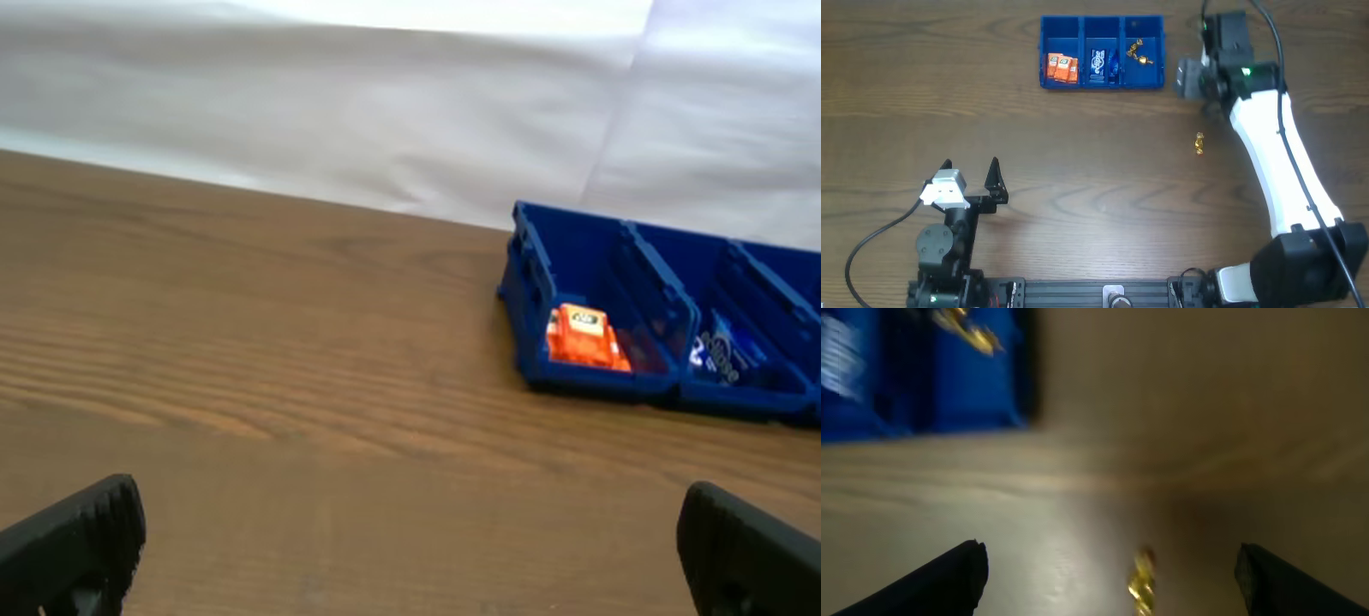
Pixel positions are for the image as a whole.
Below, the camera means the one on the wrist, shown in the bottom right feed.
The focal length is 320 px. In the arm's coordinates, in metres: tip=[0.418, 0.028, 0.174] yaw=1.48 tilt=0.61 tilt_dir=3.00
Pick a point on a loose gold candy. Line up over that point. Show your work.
Loose gold candy: at (1143, 585)
Where the gripper would land: (1108, 504)
Gap right in the picture ≈ 0.032 m
Gap up in the picture ≈ -0.069 m
Picture right, in the arm's axes = (cos(yaw), sin(yaw)) = (cos(1.48), sin(1.48)) = (0.091, 0.996)
Picture up, in the arm's axes = (-sin(yaw), cos(yaw)) = (-0.996, 0.091)
Move = gap right × picture right + gap up × picture up = 0.032 × (0.091, 0.996) + (-0.069) × (-0.996, 0.091) = (0.072, 0.026) m
New position = tip + move = (0.418, 0.028) + (0.072, 0.026) = (0.490, 0.054) m
Distance to move = √(0.072² + 0.026²) = 0.077 m
Already lined up (within 0.02 m)? 0.077 ≥ 0.02, so no
